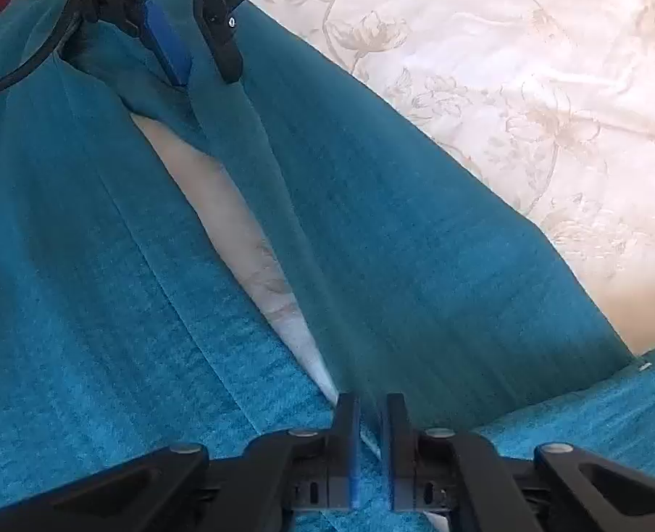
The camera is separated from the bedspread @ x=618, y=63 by 32.9 centimeters.
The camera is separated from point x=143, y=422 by 20.7 centimeters.
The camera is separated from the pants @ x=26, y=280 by 23.8 centimeters.
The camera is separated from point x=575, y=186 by 27.7 centimeters.
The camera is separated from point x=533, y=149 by 28.8 centimeters.
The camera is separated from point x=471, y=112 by 29.9 centimeters.
